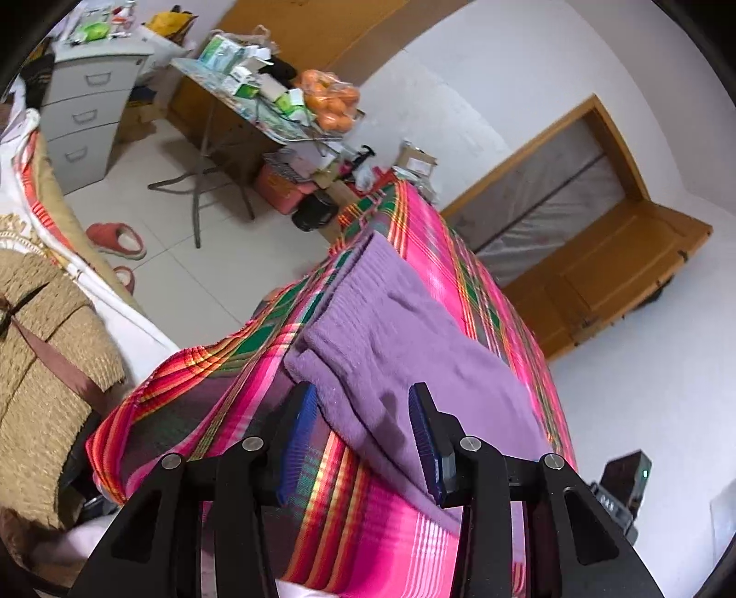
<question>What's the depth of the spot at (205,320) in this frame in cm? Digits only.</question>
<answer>82.9</answer>
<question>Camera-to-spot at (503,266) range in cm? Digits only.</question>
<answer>206.5</answer>
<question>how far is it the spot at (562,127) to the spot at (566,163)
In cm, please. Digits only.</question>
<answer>41.1</answer>
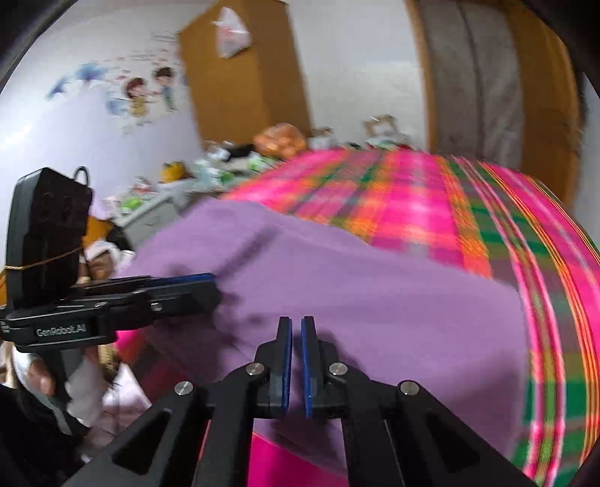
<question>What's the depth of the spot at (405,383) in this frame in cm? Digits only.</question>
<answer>6.6</answer>
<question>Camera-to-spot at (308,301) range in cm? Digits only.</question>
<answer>16.3</answer>
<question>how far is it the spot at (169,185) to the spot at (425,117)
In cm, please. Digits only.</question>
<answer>188.4</answer>
